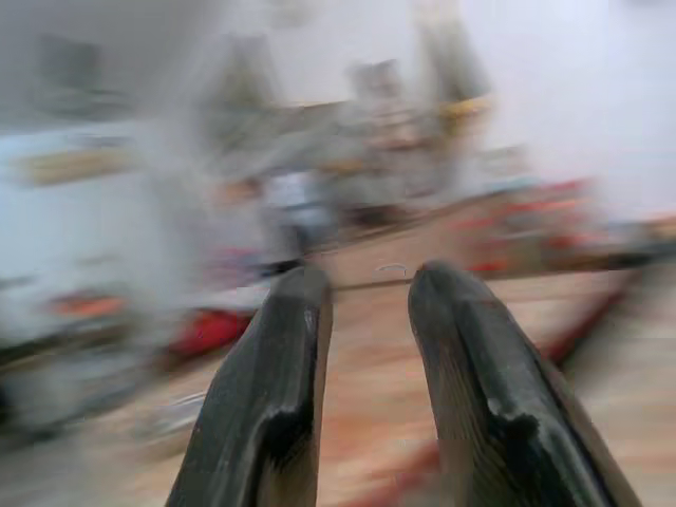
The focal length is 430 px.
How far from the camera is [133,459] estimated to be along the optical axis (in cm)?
75.1

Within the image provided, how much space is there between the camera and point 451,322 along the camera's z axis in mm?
71

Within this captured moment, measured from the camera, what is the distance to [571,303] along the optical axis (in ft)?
2.74

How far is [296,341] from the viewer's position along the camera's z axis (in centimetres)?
6.7

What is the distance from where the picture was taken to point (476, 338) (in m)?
0.07

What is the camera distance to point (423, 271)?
0.312ft

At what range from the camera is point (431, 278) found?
0.09 metres

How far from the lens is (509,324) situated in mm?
68

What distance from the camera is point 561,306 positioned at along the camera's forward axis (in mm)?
832
